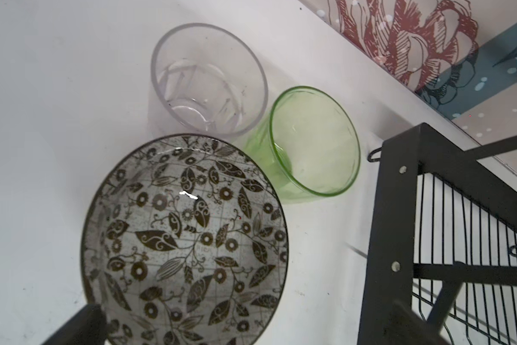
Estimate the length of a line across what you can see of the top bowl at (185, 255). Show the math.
Physical size ≈ 11.6 cm
Opposite edges: (80, 255), (288, 255)
Size in the image = 288 − 80 = 208 px
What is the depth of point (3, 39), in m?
0.24
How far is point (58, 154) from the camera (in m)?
0.23
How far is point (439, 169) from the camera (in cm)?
36.5
